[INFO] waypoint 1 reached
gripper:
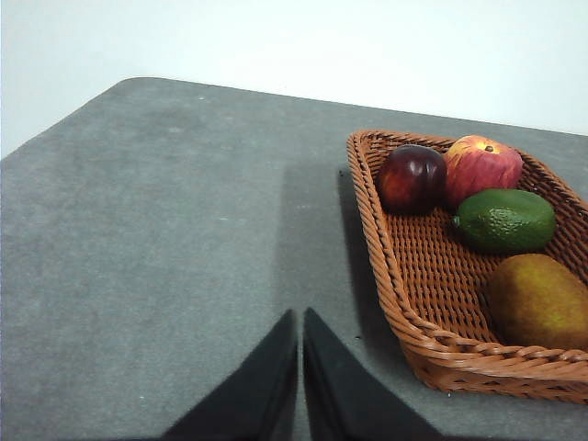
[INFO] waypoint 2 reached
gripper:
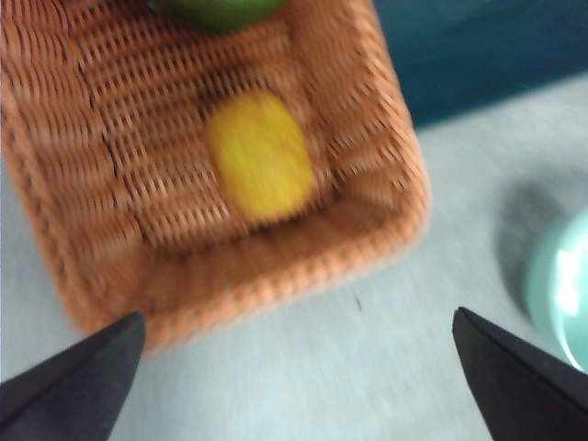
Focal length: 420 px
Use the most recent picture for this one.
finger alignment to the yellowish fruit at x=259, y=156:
left 2.3 cm / up 2.5 cm
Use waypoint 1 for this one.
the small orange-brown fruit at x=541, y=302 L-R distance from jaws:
right 14.1 cm
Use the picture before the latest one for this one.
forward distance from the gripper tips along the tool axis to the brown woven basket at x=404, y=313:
7.6 cm
